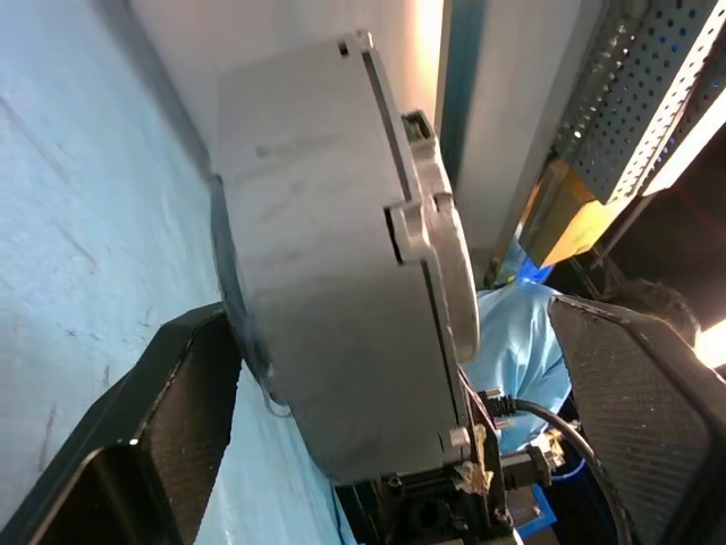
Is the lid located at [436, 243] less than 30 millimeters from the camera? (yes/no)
no
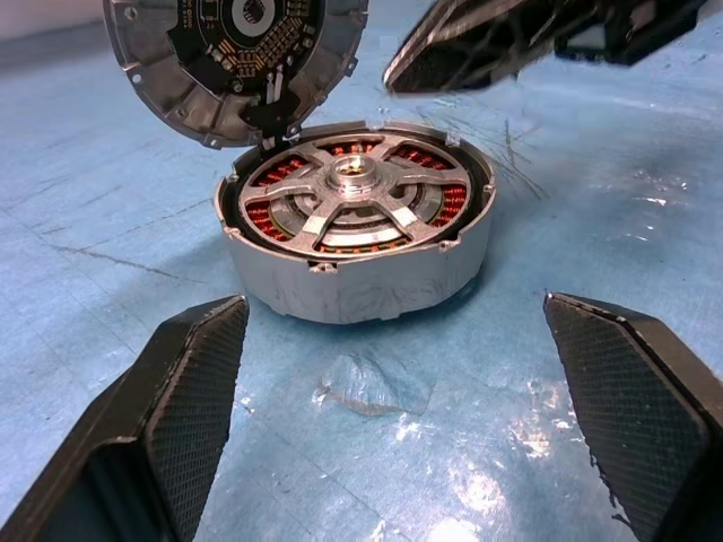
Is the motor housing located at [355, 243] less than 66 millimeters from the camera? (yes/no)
no
